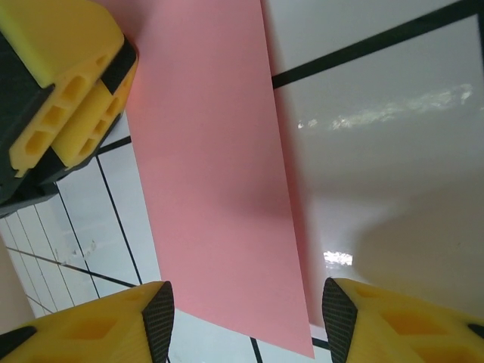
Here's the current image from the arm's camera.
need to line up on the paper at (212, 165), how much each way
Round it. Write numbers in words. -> One centimetre to the left; two centimetres up.
